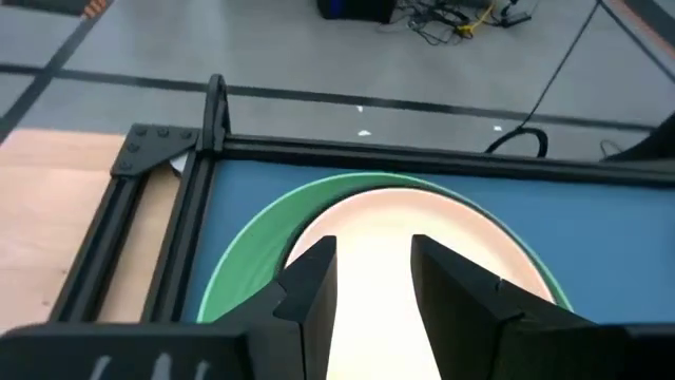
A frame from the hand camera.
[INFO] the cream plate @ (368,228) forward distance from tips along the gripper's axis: 14.3 cm
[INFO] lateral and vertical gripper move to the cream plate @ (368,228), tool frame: 1.1 cm right, then 6.0 cm down
